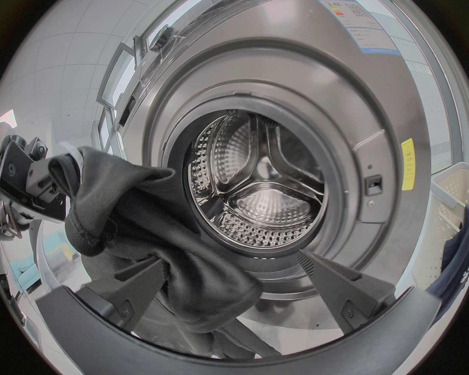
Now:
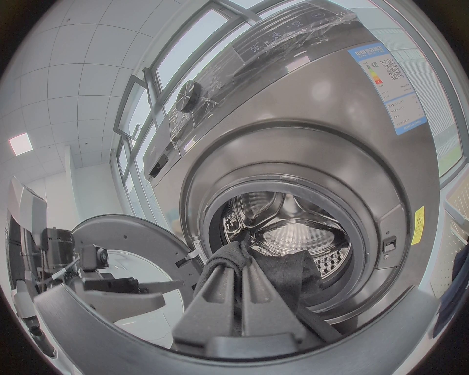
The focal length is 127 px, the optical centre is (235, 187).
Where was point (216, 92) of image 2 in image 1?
[184, 28]
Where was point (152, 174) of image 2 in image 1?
[121, 123]
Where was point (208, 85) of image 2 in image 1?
[179, 26]
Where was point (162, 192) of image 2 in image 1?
[128, 141]
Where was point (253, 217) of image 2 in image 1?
[227, 182]
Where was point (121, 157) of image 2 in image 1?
[102, 129]
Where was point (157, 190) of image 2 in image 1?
[125, 139]
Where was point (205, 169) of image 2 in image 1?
[167, 103]
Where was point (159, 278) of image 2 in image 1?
hidden
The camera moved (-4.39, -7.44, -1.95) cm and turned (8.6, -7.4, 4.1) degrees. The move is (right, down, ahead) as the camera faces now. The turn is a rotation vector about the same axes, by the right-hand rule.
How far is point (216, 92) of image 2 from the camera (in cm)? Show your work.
In image 1: (184, 28)
Lens distortion: too large to triangulate
Depth ≈ 15.5 cm
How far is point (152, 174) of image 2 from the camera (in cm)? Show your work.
In image 1: (121, 123)
Lens distortion: too large to triangulate
Depth ≈ 32.6 cm
